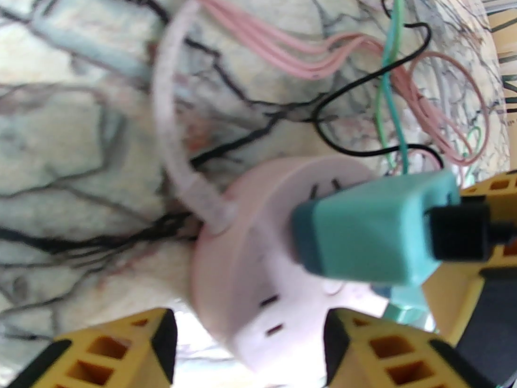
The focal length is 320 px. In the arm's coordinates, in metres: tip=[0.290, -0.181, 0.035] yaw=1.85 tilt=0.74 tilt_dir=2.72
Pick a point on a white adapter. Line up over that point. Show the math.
White adapter: pixel (257, 301)
Where the gripper would land: (231, 310)
Error right in the image ≈ 0.009 m
Error up in the image ≈ 0.002 m
Image right, in the arm's axes = (cos(yaw), sin(yaw)) = (cos(1.85), sin(1.85)) = (-0.276, 0.961)
Image up, in the arm's axes = (-sin(yaw), cos(yaw)) = (-0.961, -0.276)
Move = error right × image right + error up × image up = 0.009 × (-0.276, 0.961) + 0.002 × (-0.961, -0.276) = (-0.004, 0.008) m
Target = tip + move = (0.290, -0.181) + (-0.004, 0.008) = (0.286, -0.173) m
Length of the move = √((-0.004)² + 0.008²) = 0.009 m
Lined up already (within 0.02 m)? 0.009 < 0.02, so yes
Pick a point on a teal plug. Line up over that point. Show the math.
Teal plug: pixel (367, 232)
Where the gripper would land: (231, 310)
Error right in the image ≈ 0.018 m
Error up in the image ≈ 0.028 m
Image right, in the arm's axes = (cos(yaw), sin(yaw)) = (cos(1.85), sin(1.85)) = (-0.276, 0.961)
Image up, in the arm's axes = (-sin(yaw), cos(yaw)) = (-0.961, -0.276)
Move = error right × image right + error up × image up = 0.018 × (-0.276, 0.961) + 0.028 × (-0.961, -0.276) = (-0.032, 0.010) m
Target = tip + move = (0.290, -0.181) + (-0.032, 0.010) = (0.258, -0.171) m
Length of the move = √((-0.032)² + 0.010²) = 0.034 m
Lined up already (within 0.02 m)? 0.034 ≥ 0.02, so no
